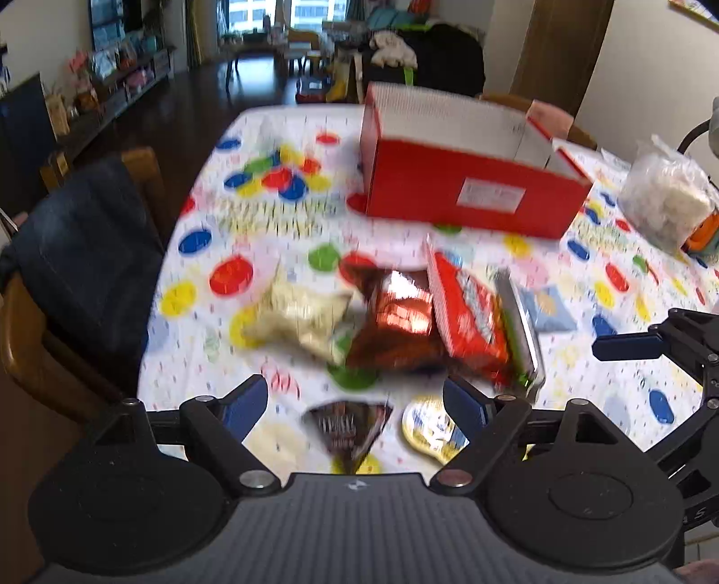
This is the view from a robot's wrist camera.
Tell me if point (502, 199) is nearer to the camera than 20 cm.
No.
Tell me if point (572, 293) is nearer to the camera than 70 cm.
Yes.
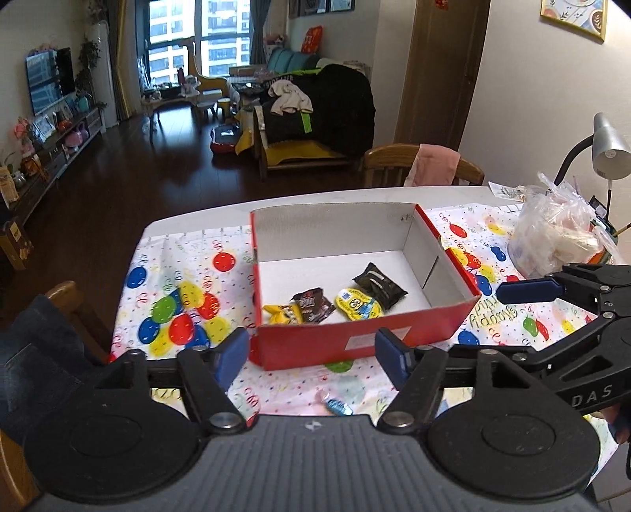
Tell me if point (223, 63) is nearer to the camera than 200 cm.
No.
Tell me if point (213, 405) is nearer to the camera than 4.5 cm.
No.
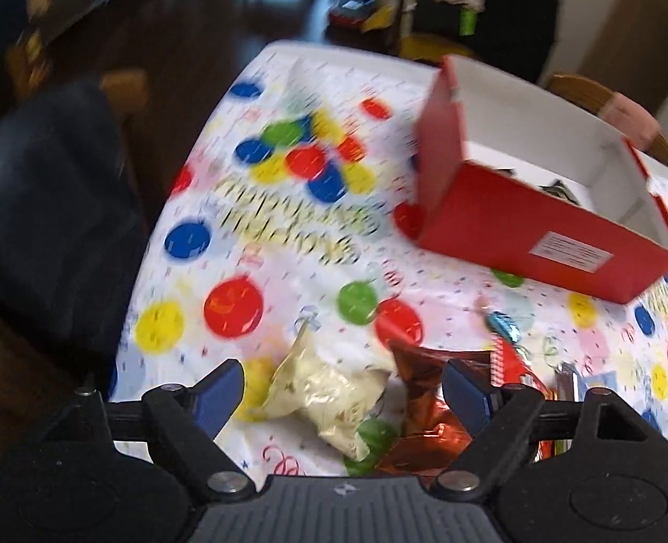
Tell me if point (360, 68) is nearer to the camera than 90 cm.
Yes.
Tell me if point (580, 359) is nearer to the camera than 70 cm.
Yes.
